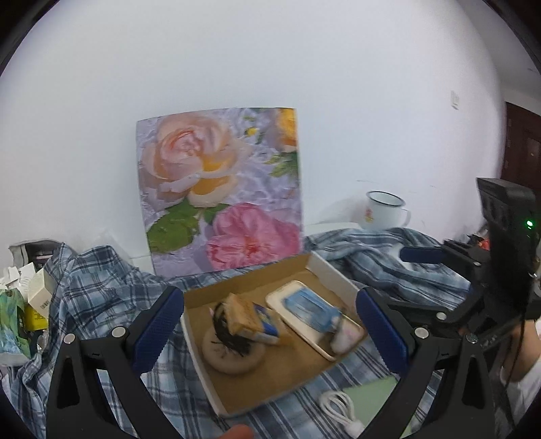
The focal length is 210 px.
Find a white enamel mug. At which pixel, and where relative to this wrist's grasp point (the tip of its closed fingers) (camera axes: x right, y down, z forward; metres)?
[384, 209], offset (0.284, -0.079, 0.330)

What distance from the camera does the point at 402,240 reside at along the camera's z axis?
0.454 m

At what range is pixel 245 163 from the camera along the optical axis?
0.354 metres

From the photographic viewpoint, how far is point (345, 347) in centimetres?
22.8

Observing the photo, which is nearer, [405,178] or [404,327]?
[404,327]

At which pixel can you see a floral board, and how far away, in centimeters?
(220, 189), 35.0 centimeters

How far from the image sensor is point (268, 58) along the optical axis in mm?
335

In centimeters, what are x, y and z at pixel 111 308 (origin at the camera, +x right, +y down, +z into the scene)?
(-27.6, 14.1, 26.3)

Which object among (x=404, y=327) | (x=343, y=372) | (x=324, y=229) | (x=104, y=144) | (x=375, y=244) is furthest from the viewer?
(x=324, y=229)

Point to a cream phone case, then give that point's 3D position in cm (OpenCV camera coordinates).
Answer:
(298, 324), at (4.0, 13.8, 27.2)

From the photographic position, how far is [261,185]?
369 mm

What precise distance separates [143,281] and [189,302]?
11.1 centimetres

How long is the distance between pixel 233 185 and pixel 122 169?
9.29 inches

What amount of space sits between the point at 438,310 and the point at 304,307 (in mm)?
197

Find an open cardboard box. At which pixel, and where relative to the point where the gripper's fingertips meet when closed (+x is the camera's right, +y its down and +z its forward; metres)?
(335, 274), offset (0.106, 0.040, 0.190)

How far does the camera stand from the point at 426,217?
0.796 m

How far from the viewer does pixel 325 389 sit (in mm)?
186

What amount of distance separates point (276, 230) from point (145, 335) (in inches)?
13.28

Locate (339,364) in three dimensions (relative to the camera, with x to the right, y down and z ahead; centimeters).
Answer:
(8.9, 17.7, 21.6)

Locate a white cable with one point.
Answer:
(338,405)

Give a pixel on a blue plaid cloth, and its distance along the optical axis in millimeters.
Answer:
[101, 280], 269 millimeters

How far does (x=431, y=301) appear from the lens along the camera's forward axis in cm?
26.8

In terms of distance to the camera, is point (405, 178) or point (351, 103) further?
point (405, 178)
